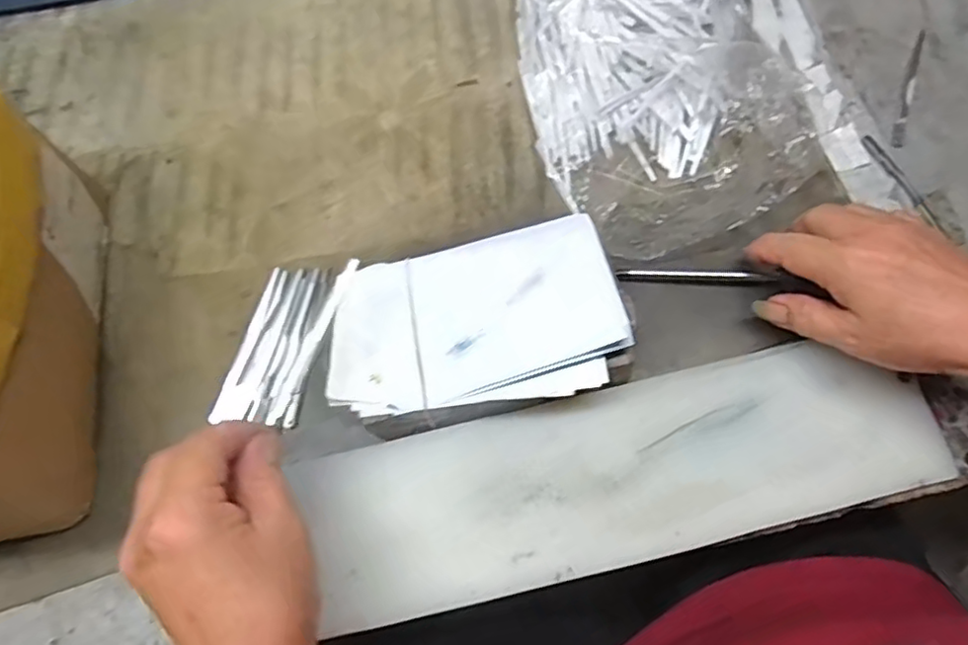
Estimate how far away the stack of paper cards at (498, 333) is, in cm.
35.9
